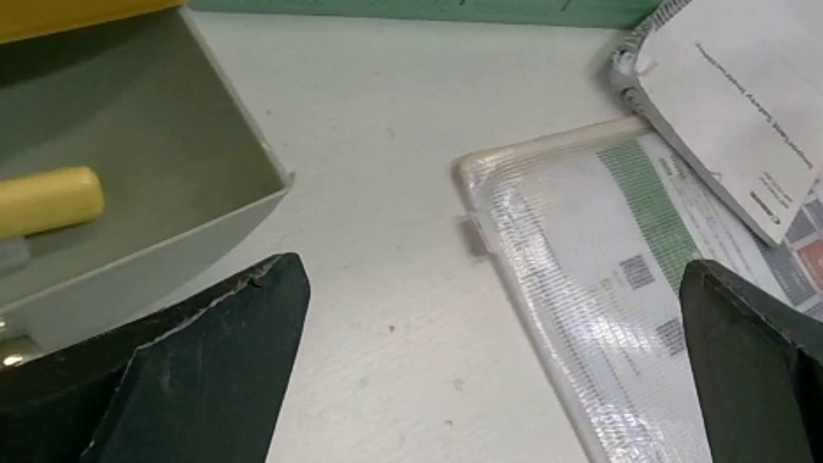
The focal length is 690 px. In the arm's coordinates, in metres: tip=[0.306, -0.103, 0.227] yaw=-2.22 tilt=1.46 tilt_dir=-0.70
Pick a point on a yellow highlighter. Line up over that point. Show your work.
Yellow highlighter: pixel (30, 206)
Where the gripper would land: (319, 455)
Gap right in the image ≈ -0.135 m
Gap up in the image ≈ 0.075 m
Image right, in the arm's axes = (cos(yaw), sin(yaw)) = (cos(-2.22), sin(-2.22)) = (-0.605, -0.797)
Image up, in the arm's axes = (-sin(yaw), cos(yaw)) = (0.797, -0.605)
Move = gap right * image right + gap up * image up = -0.135 * (-0.605, -0.797) + 0.075 * (0.797, -0.605) = (0.141, 0.062) m
Goal = tip + move = (0.306, -0.103) + (0.141, 0.062) = (0.447, -0.041) m
Distance to move = sqrt(0.141^2 + 0.062^2) = 0.154 m
Lined up to begin with (within 0.02 m)? 0.154 >= 0.02, so no
